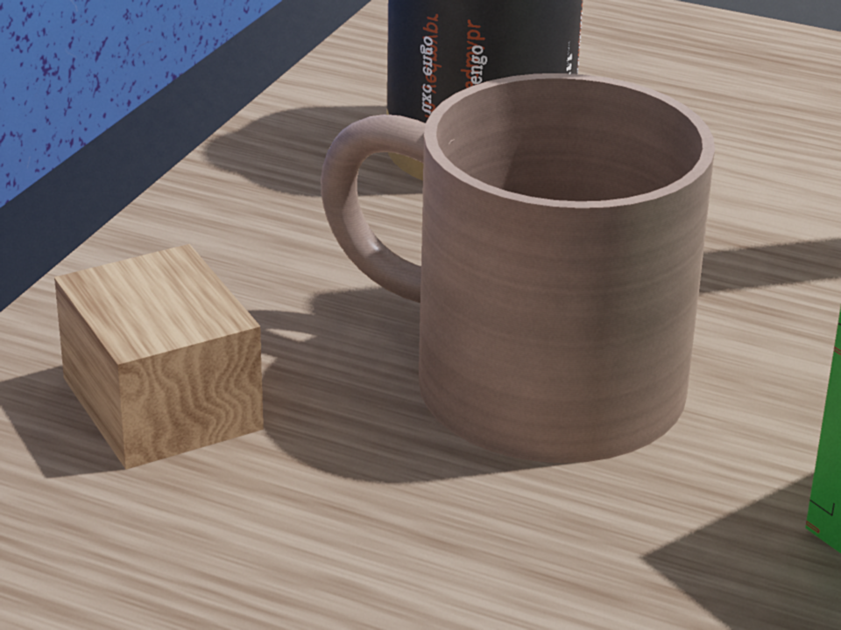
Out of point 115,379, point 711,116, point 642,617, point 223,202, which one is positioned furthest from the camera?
point 711,116

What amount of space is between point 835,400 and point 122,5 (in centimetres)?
65.5

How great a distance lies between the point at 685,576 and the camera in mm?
474

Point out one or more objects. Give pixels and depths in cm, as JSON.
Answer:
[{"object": "block", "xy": [159, 354], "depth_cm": 49.2}]

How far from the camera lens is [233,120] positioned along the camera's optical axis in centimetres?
67.1

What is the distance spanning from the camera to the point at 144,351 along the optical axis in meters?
0.493

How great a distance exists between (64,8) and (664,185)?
535 millimetres

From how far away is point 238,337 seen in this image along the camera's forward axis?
0.502 m

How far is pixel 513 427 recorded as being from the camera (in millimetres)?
508

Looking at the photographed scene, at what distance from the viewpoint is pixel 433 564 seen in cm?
47.6

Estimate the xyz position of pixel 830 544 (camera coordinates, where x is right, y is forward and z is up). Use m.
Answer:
(0.100, 0.483, -0.056)

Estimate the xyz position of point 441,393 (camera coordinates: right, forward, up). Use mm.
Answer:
(5, 520, -21)

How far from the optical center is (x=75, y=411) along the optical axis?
0.526 meters

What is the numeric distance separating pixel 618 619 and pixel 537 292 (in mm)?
82

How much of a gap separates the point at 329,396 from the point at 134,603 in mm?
95

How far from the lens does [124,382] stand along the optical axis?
0.491m

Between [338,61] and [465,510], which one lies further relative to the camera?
[338,61]

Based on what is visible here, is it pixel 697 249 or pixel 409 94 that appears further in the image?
pixel 409 94
